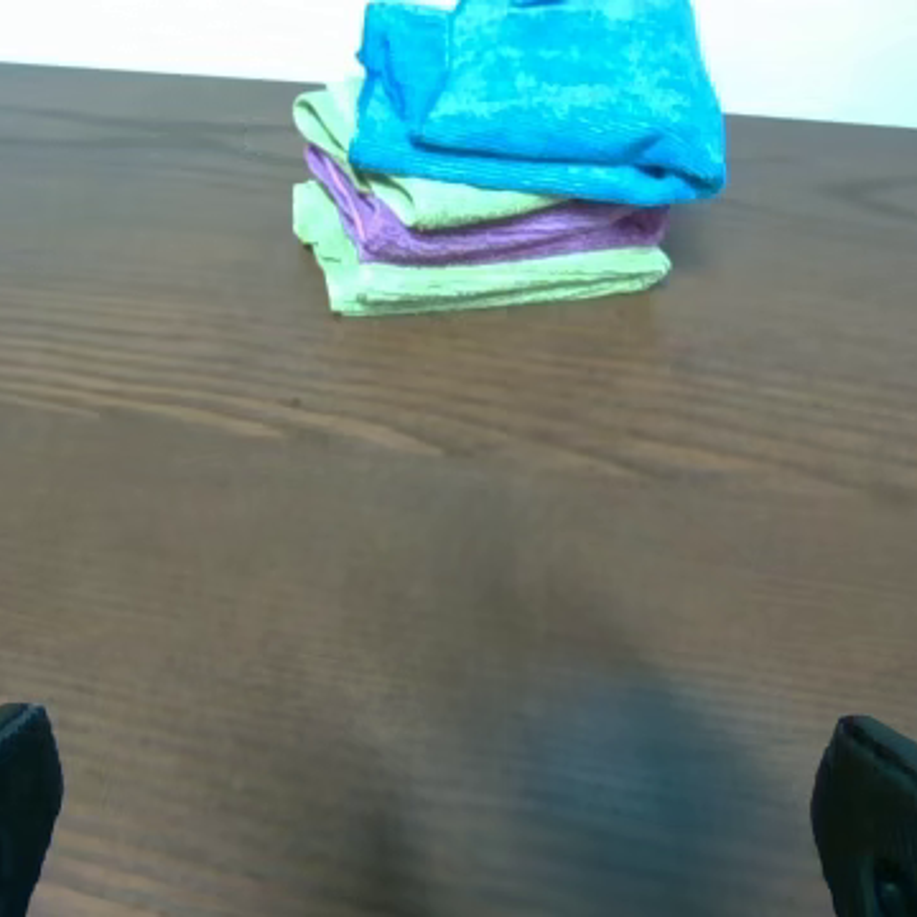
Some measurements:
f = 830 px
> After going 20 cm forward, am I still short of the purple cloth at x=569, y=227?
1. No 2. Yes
2
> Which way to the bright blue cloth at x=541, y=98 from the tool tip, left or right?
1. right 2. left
1
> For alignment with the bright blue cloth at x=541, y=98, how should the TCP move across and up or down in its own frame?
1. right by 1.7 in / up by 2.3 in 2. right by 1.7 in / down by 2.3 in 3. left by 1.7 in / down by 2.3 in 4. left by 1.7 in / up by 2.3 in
1
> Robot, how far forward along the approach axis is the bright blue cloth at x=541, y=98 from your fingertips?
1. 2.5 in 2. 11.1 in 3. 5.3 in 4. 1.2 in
2
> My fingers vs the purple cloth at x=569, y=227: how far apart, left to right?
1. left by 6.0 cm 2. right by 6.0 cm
2
